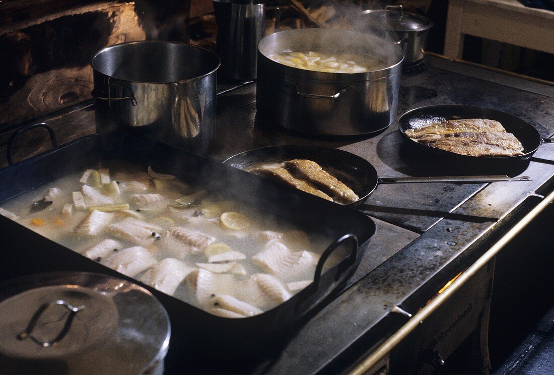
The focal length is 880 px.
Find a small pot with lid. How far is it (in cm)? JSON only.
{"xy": [398, 29], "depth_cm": 226.2}
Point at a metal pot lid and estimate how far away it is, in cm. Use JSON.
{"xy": [395, 20], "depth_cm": 229.8}
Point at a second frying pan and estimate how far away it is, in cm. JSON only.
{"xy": [347, 169], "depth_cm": 173.5}
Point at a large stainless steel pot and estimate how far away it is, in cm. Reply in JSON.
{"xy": [328, 88], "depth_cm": 180.1}
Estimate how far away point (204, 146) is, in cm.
176.5
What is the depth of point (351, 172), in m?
1.729
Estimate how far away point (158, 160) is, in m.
1.635
